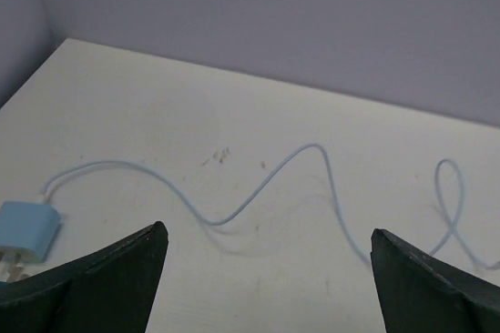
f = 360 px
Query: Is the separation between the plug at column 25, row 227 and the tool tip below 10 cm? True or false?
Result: false
